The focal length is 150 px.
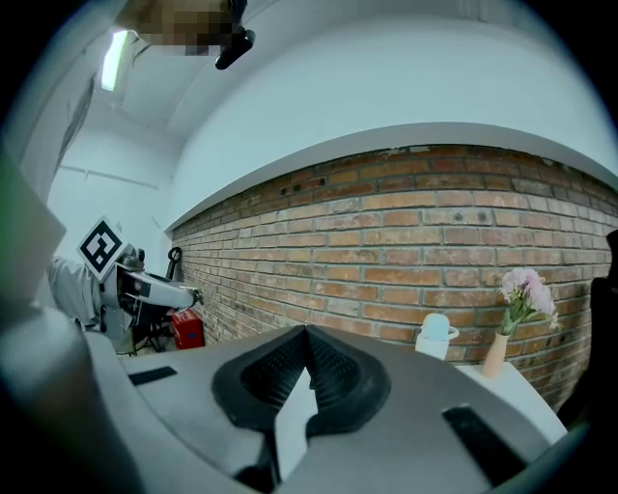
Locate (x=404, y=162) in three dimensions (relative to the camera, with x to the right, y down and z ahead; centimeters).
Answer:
(31.1, -28.7, 38.6)

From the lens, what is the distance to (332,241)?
49.8cm

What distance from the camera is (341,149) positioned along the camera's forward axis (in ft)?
1.349

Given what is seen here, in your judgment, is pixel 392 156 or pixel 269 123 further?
pixel 269 123

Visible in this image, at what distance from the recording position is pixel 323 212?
1.714 feet

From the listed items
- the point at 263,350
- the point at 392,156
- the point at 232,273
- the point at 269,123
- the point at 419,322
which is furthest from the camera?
the point at 232,273

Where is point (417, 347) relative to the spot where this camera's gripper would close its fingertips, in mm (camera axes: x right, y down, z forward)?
(279, 192, 169)

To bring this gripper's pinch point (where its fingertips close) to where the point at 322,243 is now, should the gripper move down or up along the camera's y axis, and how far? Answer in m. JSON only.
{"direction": "up", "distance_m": 0.077}

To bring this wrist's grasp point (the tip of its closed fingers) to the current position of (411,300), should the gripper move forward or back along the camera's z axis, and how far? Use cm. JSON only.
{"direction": "forward", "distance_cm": 25.3}

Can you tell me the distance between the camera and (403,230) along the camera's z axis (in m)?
0.388

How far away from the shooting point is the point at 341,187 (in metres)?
0.494

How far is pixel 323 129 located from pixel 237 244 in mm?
693

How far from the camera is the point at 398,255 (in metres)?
0.391

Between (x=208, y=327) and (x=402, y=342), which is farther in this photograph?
(x=208, y=327)

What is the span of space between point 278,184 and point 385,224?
500 mm

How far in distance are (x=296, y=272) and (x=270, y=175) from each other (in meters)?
0.430

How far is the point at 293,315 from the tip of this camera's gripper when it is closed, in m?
0.498

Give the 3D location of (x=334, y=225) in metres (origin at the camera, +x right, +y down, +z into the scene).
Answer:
(0.089, -0.087, 0.499)

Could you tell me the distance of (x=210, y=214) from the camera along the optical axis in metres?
1.001

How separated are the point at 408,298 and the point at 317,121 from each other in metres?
0.632

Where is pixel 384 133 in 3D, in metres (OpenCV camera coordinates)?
(0.212, -0.328, 0.319)

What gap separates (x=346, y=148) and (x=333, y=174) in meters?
0.117

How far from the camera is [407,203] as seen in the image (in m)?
0.384

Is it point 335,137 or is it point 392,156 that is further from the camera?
point 392,156

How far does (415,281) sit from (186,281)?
1.835 metres

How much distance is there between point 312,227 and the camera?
542mm

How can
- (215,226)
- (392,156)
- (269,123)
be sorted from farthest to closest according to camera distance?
(215,226) > (269,123) > (392,156)
